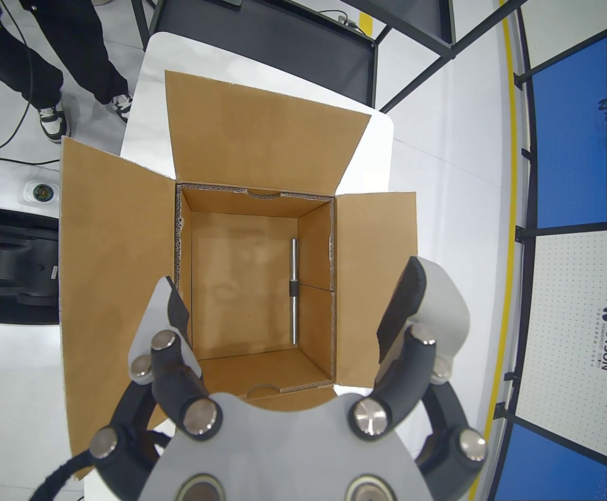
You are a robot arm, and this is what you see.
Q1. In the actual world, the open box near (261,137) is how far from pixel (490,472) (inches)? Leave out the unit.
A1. 112.3

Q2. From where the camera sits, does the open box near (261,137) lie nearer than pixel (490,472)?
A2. yes

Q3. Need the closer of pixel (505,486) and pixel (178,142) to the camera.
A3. pixel (178,142)

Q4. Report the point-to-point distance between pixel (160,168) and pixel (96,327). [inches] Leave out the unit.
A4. 12.6

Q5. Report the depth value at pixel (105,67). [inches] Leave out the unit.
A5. 27.4

